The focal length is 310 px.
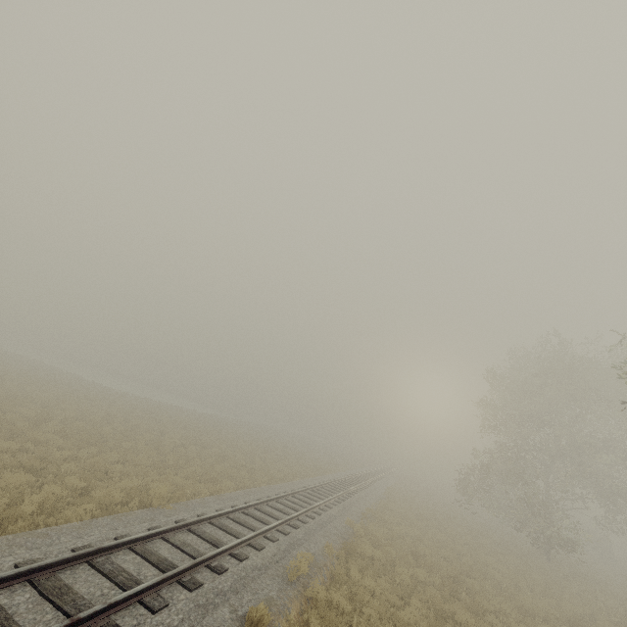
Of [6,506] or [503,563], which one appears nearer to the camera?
[6,506]

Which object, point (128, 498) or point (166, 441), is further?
point (166, 441)

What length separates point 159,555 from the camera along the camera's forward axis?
7.50 metres

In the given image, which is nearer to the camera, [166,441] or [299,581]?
[299,581]

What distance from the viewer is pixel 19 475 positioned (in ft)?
31.3

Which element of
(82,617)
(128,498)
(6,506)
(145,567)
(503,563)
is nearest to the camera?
(82,617)

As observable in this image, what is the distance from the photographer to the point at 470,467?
28.1m

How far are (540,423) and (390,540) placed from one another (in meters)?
15.5

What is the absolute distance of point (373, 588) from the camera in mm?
10492

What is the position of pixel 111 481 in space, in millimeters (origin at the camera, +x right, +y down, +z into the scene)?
(-7663, 6364, 11875)

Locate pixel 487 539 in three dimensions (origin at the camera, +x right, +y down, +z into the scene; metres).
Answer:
(13.17, 17.10, 23.73)

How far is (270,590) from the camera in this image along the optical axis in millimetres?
8023

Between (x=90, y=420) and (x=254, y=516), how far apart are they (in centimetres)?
1374

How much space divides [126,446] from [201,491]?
595 centimetres

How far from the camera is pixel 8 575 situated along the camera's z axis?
5.25 m

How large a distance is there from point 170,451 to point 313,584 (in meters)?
13.4

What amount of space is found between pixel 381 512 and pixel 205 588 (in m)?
17.7

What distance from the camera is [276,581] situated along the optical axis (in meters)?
8.52

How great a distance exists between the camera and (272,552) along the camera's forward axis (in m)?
9.84

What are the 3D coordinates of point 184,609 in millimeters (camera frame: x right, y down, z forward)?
(-2533, 5827, 6164)

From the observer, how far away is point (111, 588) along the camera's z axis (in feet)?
19.9

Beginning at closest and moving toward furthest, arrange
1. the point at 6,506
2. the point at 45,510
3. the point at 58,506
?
1. the point at 6,506
2. the point at 45,510
3. the point at 58,506
